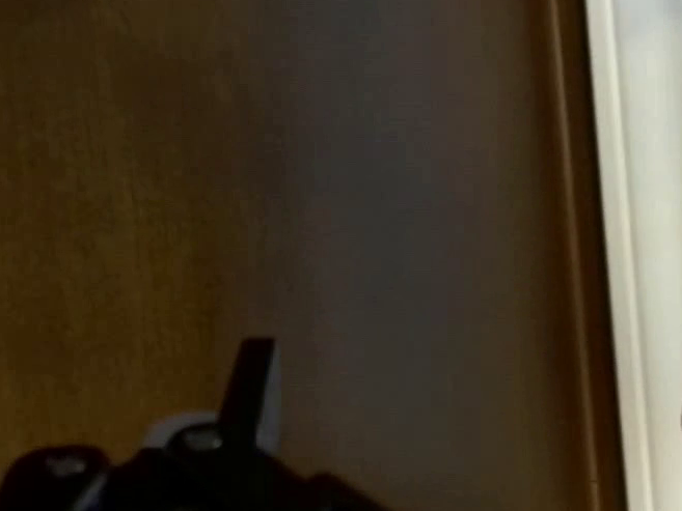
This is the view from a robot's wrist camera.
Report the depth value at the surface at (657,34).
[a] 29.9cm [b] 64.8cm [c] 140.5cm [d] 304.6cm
a
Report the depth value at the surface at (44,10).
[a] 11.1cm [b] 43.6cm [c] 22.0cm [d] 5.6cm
c
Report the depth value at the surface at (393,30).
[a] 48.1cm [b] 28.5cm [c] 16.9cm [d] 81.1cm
b
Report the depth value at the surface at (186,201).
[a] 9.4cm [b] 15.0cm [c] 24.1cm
c
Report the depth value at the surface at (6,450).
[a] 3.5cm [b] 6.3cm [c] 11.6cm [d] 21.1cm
d
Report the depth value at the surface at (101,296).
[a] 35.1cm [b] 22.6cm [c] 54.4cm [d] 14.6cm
b
